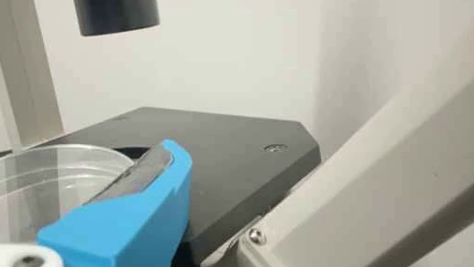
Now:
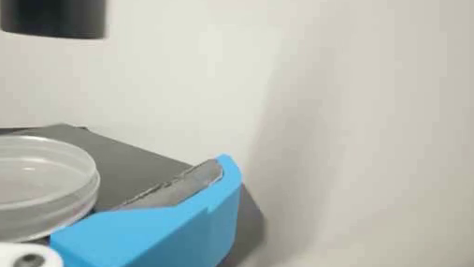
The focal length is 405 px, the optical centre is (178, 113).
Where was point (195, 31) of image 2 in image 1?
[255, 41]
